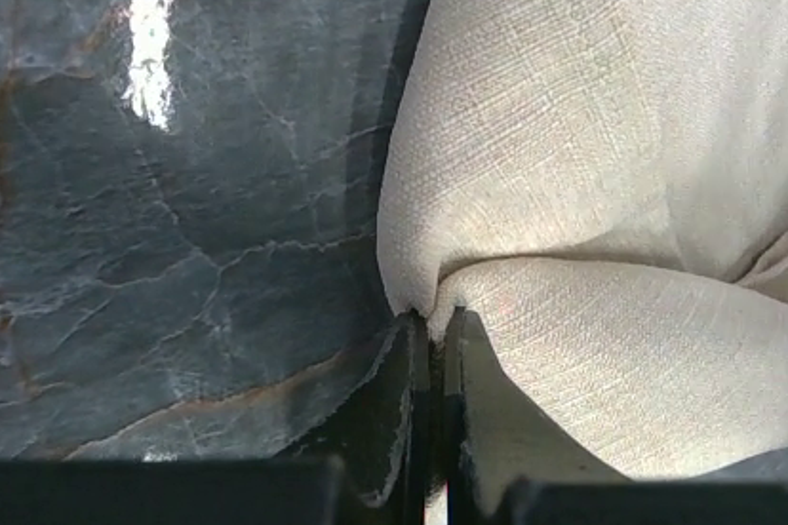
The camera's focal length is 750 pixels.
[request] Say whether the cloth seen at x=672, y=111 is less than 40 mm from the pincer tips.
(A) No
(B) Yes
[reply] (A) No
